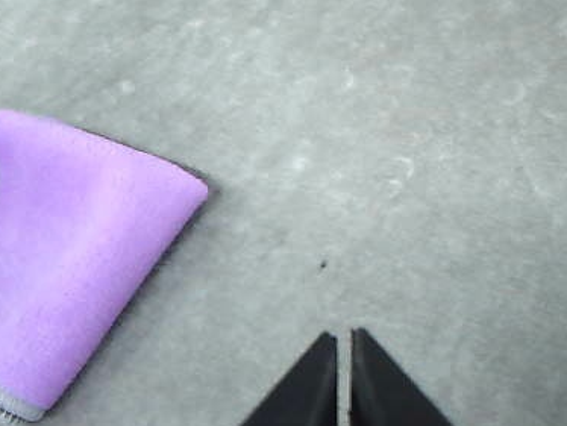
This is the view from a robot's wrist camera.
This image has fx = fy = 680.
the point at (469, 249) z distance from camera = 273 mm
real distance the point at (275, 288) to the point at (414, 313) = 61 mm
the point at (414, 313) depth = 266 mm
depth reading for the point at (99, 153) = 335 mm
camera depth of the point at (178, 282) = 309 mm
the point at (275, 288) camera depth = 292 mm
